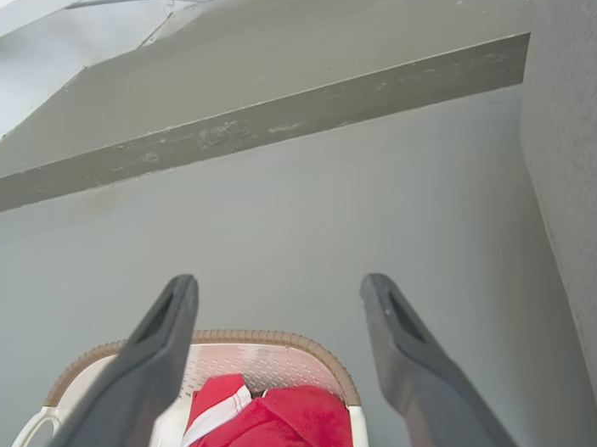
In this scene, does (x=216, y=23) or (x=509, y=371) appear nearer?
(x=509, y=371)

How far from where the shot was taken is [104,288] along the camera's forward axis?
568 millimetres

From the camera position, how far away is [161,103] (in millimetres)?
635

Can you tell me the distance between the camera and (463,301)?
0.414 meters

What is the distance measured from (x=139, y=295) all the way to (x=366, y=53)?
0.432 m

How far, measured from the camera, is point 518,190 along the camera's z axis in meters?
0.461

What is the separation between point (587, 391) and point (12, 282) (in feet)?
2.504

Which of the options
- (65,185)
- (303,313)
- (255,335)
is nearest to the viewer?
(255,335)

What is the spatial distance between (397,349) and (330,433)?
0.289 metres

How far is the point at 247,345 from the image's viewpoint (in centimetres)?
32.0

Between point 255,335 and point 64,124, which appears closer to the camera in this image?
point 255,335

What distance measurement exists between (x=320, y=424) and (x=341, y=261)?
191 millimetres

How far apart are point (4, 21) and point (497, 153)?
69.5 cm

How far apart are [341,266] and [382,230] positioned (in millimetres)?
63

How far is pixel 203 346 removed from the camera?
1.076 feet

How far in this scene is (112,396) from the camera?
67 millimetres

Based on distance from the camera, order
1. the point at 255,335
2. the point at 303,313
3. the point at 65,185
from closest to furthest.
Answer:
the point at 255,335 → the point at 303,313 → the point at 65,185

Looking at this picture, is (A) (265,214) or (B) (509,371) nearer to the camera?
(B) (509,371)

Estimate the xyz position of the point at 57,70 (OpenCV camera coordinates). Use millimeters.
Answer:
(-452, -288, 760)

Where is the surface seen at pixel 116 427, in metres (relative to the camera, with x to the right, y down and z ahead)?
(-0.029, 0.033, 0.062)

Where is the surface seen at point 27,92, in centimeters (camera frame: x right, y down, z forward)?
(-49.9, -24.4, 74.0)

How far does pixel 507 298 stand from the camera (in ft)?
1.323

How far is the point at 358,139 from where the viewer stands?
0.569 m
